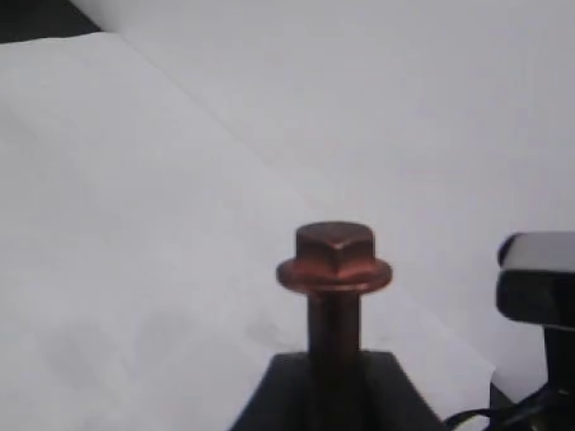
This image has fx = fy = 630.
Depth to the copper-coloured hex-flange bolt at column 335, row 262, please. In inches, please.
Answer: Its depth is about 3.8 inches.
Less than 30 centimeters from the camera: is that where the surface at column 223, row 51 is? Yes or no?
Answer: no
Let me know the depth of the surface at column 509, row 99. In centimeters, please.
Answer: It's 52.0 centimeters away.
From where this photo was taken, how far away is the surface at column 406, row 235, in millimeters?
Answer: Roughly 614 millimeters from the viewpoint.
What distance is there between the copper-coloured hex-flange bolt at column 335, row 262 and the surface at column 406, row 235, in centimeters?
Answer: approx 52.9 centimeters
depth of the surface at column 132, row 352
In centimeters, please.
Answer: That's 39.2 centimeters.
